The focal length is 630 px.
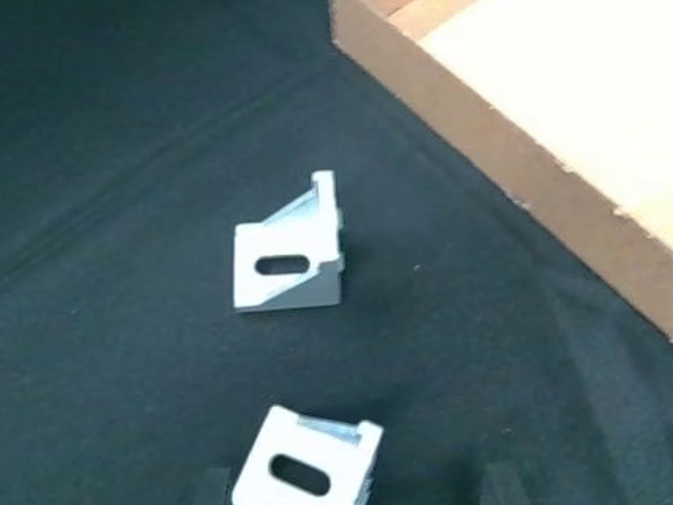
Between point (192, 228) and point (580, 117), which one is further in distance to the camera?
point (580, 117)

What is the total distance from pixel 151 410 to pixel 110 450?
19 mm

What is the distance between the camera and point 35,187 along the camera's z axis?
0.868 feet

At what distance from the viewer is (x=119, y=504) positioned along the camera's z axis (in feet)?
0.675

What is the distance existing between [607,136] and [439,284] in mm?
102

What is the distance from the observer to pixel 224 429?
21.8 centimetres

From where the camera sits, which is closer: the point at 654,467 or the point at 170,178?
the point at 654,467

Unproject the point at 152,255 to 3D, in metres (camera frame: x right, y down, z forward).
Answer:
(-0.074, 0.001, 0.249)

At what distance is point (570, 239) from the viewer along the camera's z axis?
0.798 ft

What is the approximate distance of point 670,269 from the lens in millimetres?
209

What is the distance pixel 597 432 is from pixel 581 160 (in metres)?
0.113

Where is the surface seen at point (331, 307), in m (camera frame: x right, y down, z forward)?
(-0.002, 0.021, 0.238)

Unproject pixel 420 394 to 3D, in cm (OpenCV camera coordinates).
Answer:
(3.0, 5.1, 22.3)

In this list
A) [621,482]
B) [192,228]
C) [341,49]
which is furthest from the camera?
[341,49]

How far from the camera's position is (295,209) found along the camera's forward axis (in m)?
0.234

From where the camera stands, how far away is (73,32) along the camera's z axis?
1.005ft

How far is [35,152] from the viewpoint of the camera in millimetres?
273

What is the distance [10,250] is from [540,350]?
0.213 m

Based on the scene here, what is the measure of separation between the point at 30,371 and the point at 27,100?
13.4 centimetres

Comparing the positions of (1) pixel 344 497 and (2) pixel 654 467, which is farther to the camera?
(2) pixel 654 467

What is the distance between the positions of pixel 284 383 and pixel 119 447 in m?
0.062

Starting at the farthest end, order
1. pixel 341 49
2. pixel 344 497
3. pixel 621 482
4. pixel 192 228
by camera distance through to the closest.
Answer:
1. pixel 341 49
2. pixel 192 228
3. pixel 621 482
4. pixel 344 497

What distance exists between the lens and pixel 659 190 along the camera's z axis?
25.8cm
